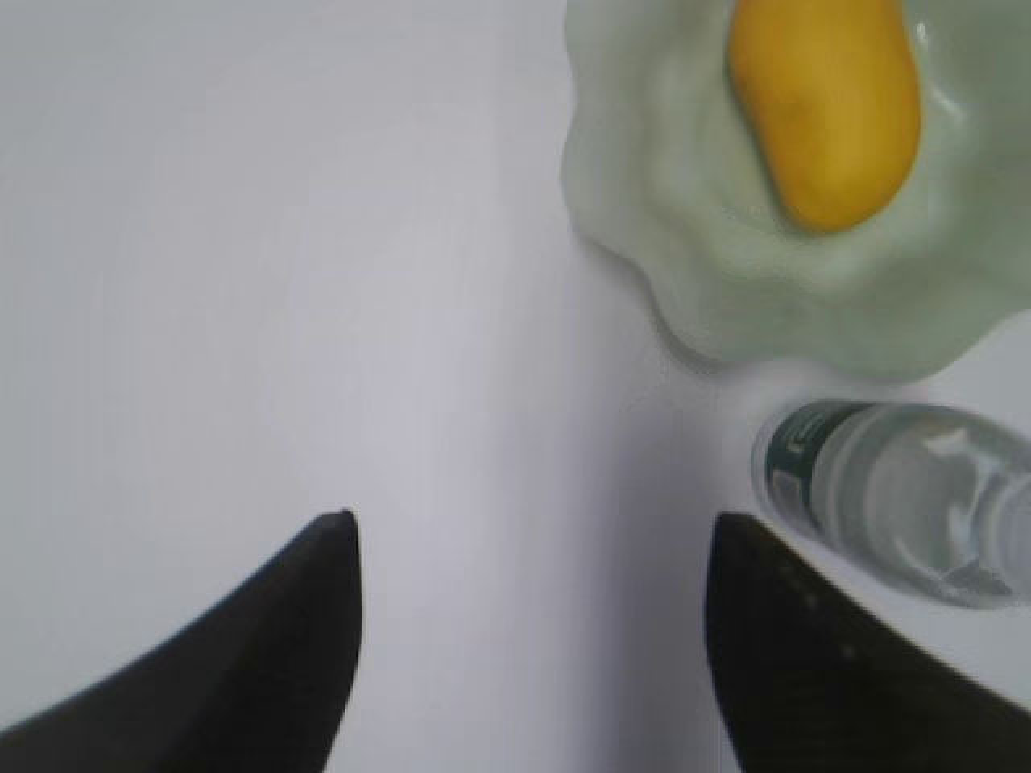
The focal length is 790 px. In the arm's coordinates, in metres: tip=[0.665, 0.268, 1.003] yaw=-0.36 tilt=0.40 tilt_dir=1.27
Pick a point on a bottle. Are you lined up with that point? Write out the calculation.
Bottle: pixel (914, 490)
Going straight down, the gripper lands at: (536, 458)
Offset right in the image ~ 0.099 m
Offset up in the image ~ 0.005 m, after correcting for the viewing angle (in raw pixels, the point is below the landing spot)
Image right, in the arm's axes = (cos(yaw), sin(yaw)) = (cos(-0.36), sin(-0.36)) = (0.936, -0.352)
Image up, in the arm's axes = (-sin(yaw), cos(yaw)) = (0.352, 0.936)
Move = offset right * image right + offset up * image up = 0.099 * (0.936, -0.352) + 0.005 * (0.352, 0.936) = (0.094, -0.030) m
Target = tip + move = (0.665, 0.268) + (0.094, -0.030) = (0.759, 0.238) m
Length of the move = sqrt(0.094**2 + (-0.030)**2) = 0.099 m
Lined up (within 0.02 m)? 0.099 >= 0.02, so no
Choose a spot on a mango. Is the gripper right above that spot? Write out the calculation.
Mango: pixel (825, 79)
Going straight down, the gripper lands at: (536, 458)
Offset right in the image ~ 0.102 m
Offset up in the image ~ 0.142 m
Image right, in the arm's axes = (cos(yaw), sin(yaw)) = (cos(-0.36), sin(-0.36)) = (0.936, -0.352)
Image up, in the arm's axes = (-sin(yaw), cos(yaw)) = (0.352, 0.936)
Move = offset right * image right + offset up * image up = 0.102 * (0.936, -0.352) + 0.142 * (0.352, 0.936) = (0.145, 0.097) m
Target = tip + move = (0.665, 0.268) + (0.145, 0.097) = (0.810, 0.365) m
Length of the move = sqrt(0.145**2 + 0.097**2) = 0.174 m
Lined up (within 0.02 m)? 0.174 >= 0.02, so no
